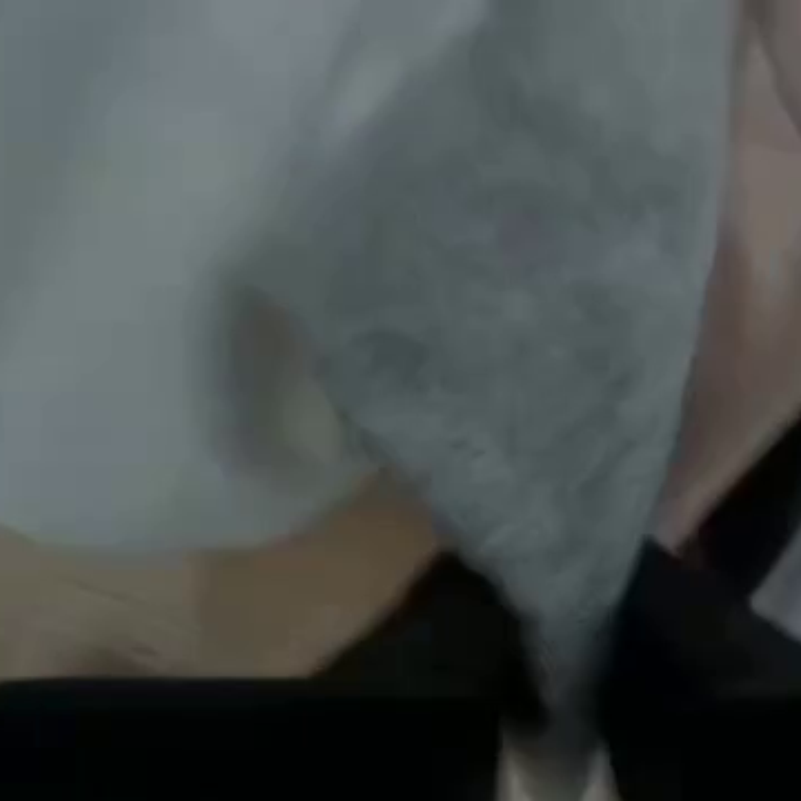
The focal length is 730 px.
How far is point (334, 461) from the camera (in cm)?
12.8
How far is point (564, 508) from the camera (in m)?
0.089
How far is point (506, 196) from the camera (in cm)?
9.6
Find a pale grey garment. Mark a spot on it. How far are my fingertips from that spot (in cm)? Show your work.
Where the fingertips would meet: pixel (541, 527), depth ~ 10.9 cm
Pale grey garment: pixel (483, 256), depth ~ 9.4 cm
Forward = object depth - fingertip depth = 9.4 - 10.9 = -1.5 cm
Right of the fingertips ~ -0.9 cm
Down from the fingertips ~ -3.8 cm
Straight-line distance = sqrt(forward**2 + right**2 + down**2) = sqrt((-1.5)**2 + (-0.9)**2 + (-3.8)**2) = 4.2 cm
